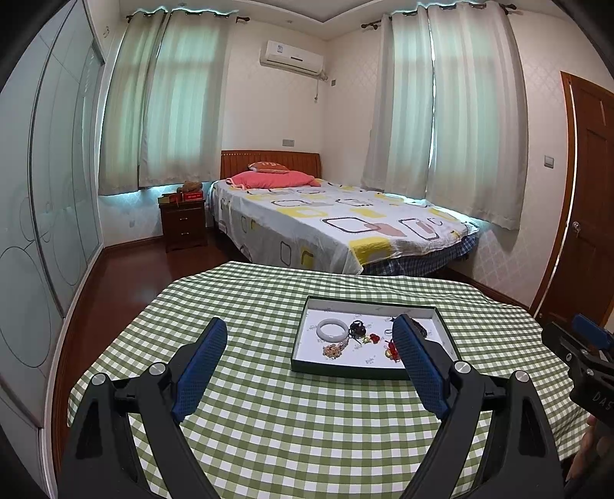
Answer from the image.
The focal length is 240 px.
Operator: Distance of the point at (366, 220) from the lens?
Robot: 4 feet
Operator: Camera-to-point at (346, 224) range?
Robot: 3 feet
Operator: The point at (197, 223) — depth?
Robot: 7 feet
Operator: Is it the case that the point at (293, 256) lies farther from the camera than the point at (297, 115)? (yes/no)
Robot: no
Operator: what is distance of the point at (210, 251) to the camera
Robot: 7 feet
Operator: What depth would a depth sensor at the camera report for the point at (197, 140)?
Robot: 7 feet
